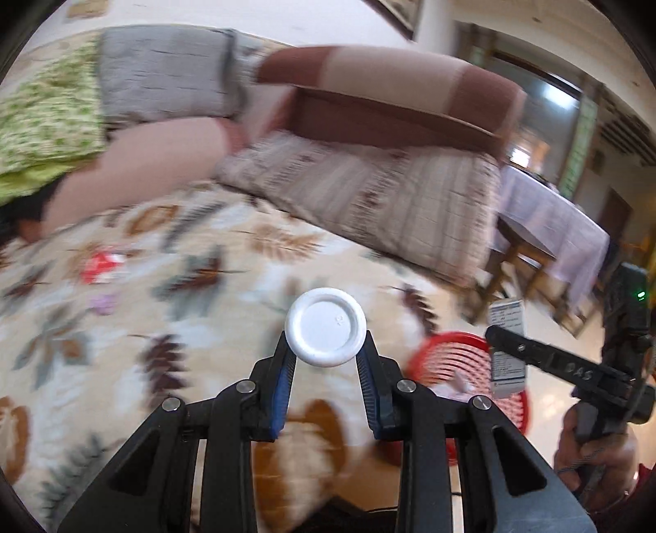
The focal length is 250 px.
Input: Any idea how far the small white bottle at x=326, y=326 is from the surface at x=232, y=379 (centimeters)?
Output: 18.2
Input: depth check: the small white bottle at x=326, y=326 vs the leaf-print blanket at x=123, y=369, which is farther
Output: leaf-print blanket
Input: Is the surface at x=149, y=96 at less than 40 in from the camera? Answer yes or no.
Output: Yes
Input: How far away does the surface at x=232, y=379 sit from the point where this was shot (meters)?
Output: 0.227
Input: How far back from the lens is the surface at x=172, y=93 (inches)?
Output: 20.4
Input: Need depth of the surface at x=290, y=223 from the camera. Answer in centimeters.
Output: 53.6
